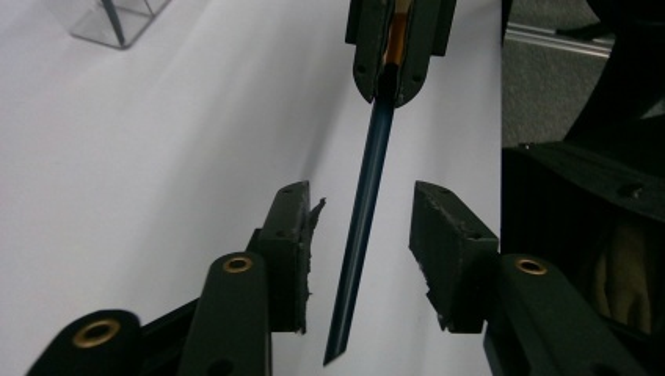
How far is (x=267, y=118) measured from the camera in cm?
25.1

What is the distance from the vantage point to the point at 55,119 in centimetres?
24.8

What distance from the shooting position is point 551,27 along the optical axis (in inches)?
49.63

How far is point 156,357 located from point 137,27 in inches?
12.12

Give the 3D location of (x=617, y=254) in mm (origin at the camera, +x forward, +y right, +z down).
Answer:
(282, 238, 56)

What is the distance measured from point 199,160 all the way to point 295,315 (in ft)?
0.604

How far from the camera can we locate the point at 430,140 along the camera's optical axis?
246 mm

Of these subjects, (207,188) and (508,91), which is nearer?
(207,188)

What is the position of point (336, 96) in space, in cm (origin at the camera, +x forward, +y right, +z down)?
(26.2, 0.3, -7.1)

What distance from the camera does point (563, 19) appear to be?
1.280 meters

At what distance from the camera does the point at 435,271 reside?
0.286ft

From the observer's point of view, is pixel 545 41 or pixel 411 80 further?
pixel 545 41

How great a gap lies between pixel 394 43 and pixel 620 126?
38.7cm

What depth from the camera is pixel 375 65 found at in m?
0.117

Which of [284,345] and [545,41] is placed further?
[545,41]

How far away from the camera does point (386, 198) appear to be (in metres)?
0.225

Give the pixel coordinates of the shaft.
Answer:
[361, 235]

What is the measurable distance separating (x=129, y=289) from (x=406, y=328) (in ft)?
0.530
